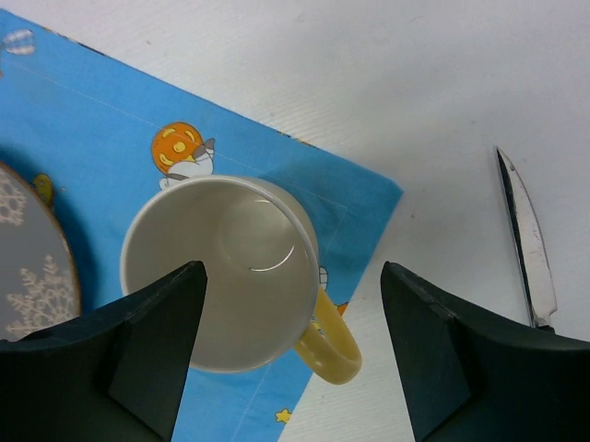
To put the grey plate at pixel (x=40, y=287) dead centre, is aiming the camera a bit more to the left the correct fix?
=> Yes
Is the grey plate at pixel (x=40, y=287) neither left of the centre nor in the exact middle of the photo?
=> No
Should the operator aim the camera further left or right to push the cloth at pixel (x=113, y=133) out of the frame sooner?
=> Right
